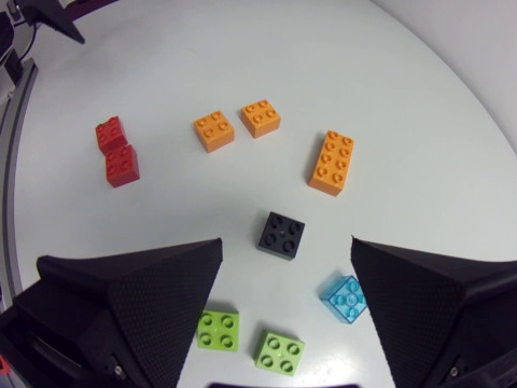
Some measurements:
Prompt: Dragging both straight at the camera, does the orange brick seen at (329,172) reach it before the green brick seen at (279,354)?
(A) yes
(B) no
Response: B

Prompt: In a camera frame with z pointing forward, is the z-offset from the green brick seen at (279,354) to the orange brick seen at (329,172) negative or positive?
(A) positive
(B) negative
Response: A

